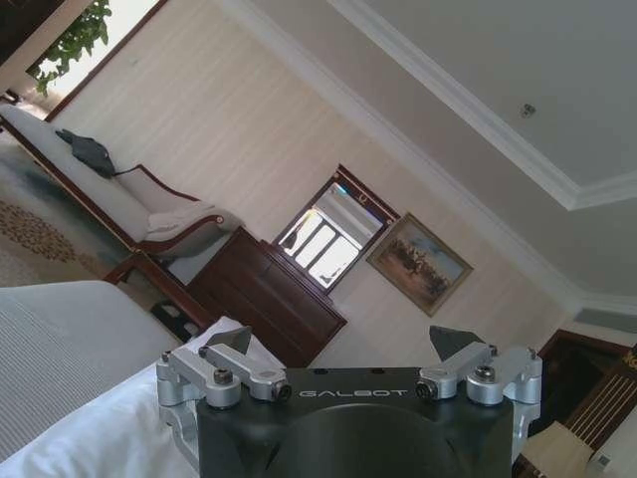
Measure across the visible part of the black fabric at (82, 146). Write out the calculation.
Physical size: about 56.9 cm
Endpoints: (60, 130), (115, 170)
Apparent size = sqrt((115 - 60)^2 + (170 - 130)^2) = 68 px
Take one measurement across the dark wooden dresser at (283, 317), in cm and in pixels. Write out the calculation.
Physical size: about 114.1 cm
Endpoints: (215, 256), (320, 350)
Apparent size = sqrt((320 - 215)^2 + (350 - 256)^2) = 141 px
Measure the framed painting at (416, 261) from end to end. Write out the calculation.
Physical size: about 81.4 cm
Endpoints: (386, 235), (452, 293)
Apparent size = sqrt((452 - 386)^2 + (293 - 235)^2) = 88 px
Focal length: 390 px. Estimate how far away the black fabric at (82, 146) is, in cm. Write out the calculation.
Depth = focal length * physical size / apparent size = 390 * 56.9 / 68 = 326.3 cm
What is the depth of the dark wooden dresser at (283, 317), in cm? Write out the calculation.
Depth = focal length * physical size / apparent size = 390 * 114.1 / 141 = 315.6 cm
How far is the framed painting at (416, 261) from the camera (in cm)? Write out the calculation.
Depth = focal length * physical size / apparent size = 390 * 81.4 / 88 = 360.8 cm
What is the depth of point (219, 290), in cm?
316.9
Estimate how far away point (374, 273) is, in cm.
365.4
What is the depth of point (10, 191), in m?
2.65
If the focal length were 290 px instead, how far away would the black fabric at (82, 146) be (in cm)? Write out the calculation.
Depth = focal length * physical size / apparent size = 290 * 56.9 / 68 = 242.7 cm
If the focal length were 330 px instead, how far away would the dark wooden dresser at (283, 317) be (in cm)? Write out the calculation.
Depth = focal length * physical size / apparent size = 330 * 114.1 / 141 = 267.0 cm
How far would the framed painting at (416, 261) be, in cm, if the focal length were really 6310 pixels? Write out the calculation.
Depth = focal length * physical size / apparent size = 6310 * 81.4 / 88 = 5836.8 cm
